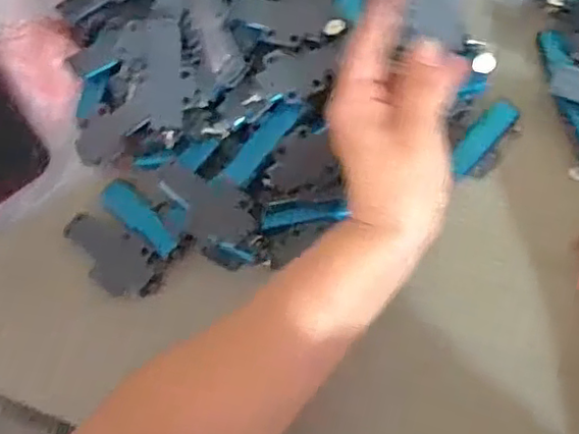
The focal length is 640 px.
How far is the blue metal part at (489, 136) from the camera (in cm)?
48.5
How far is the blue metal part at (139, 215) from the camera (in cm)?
45.7
